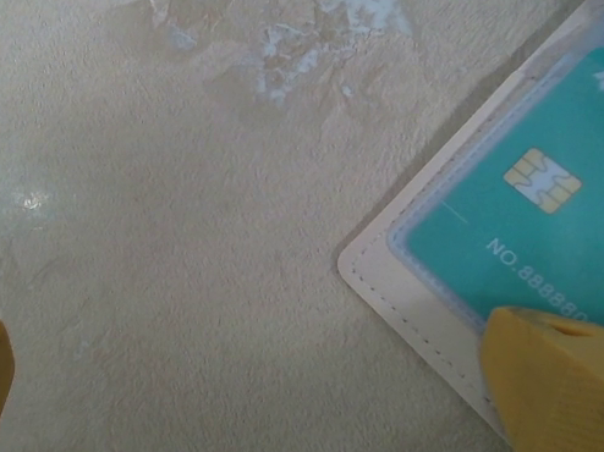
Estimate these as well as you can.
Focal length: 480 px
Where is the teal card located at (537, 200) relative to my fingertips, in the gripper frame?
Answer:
right: 6.0 centimeters / up: 2.2 centimeters / forward: 1.4 centimeters
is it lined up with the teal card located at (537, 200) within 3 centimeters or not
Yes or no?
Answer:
no
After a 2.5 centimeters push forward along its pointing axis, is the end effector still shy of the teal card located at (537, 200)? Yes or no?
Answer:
no
